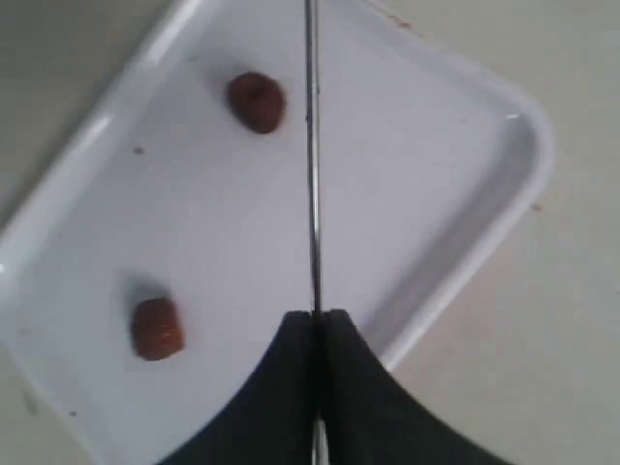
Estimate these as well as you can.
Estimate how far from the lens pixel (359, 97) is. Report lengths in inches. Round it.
Roughly 9 in

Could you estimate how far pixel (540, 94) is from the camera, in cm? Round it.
Roughly 21 cm

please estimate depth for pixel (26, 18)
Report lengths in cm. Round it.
Roughly 30 cm

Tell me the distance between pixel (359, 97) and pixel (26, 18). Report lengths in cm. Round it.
Roughly 22 cm

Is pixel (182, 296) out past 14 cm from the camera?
Yes

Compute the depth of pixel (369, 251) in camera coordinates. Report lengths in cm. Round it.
Roughly 22 cm

